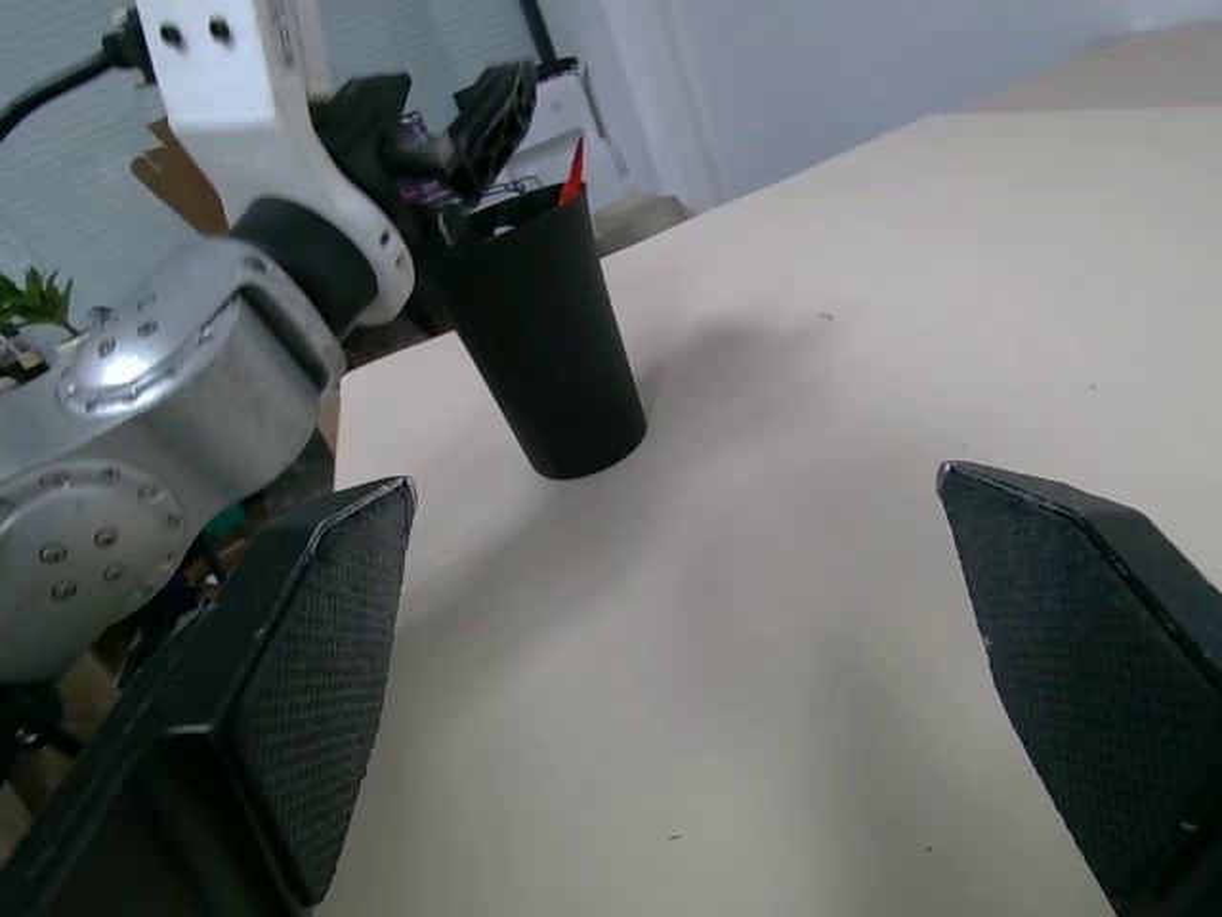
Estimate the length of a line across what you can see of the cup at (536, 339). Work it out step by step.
Actual size ~ 6.2 cm
Edge pixels: (474, 356), (615, 319)
Apparent size = sqrt((615 - 474)**2 + (356 - 319)**2) = 146 px
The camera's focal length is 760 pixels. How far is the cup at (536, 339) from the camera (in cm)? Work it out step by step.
Distance = focal length * actual size / apparent size = 760 * 6.2 / 146 = 32.3 cm
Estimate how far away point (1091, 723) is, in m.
0.071
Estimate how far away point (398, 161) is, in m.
0.253
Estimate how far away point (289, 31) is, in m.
0.216
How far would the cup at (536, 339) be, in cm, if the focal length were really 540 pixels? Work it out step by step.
Distance = focal length * actual size / apparent size = 540 * 6.2 / 146 = 22.9 cm
